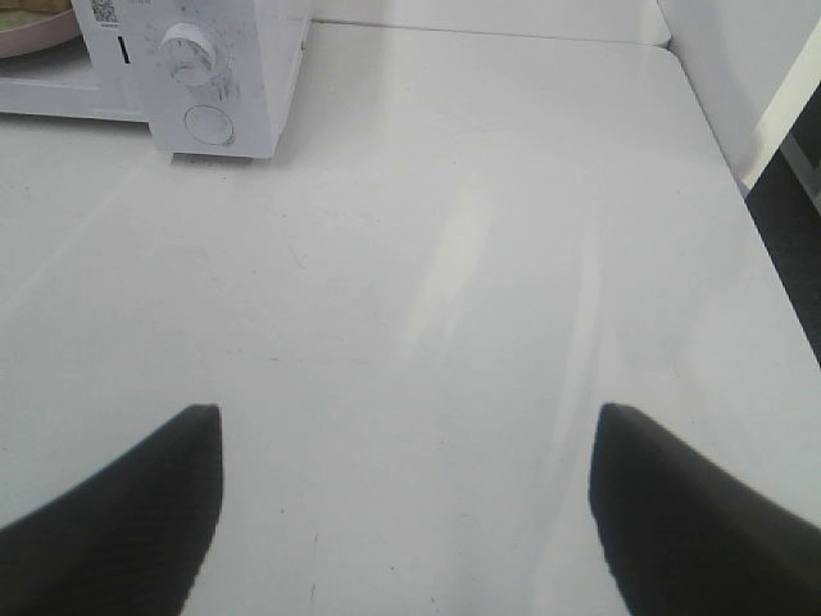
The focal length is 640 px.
Seen from the camera, would moving leftward make the gripper's sideways miss of the round button seen at (209, 125) worse? Answer: no
If the microwave seen at (200, 69) is the target, which direction of camera turn would correct the aim, left or right? Answer: left
